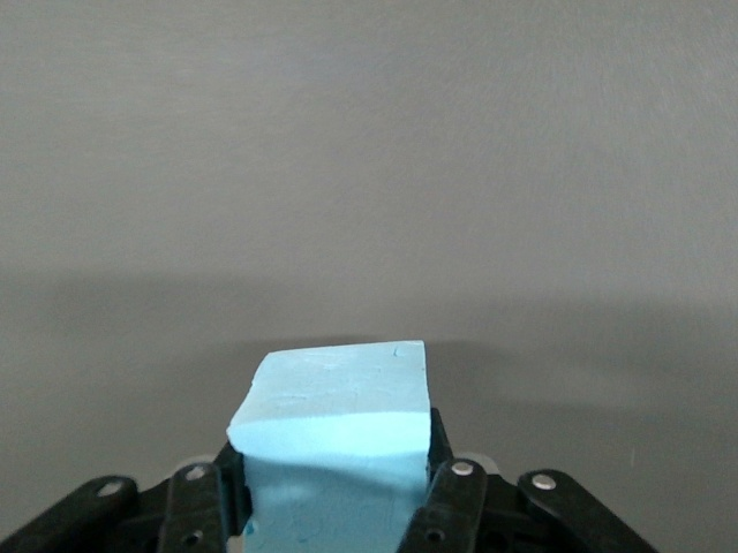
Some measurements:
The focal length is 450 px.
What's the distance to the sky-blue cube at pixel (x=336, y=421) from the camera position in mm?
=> Around 128mm.
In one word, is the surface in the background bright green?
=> Grey
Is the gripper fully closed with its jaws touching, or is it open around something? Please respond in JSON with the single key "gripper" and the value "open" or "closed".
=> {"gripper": "open"}
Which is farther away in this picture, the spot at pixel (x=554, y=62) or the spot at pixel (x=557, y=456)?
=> It would be the spot at pixel (x=557, y=456).
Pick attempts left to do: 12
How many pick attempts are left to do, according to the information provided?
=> 12 pick attempts
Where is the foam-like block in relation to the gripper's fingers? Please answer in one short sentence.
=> The block is between the two black fingers of the gripper.
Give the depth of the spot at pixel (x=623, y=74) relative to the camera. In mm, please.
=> It's 192mm away.
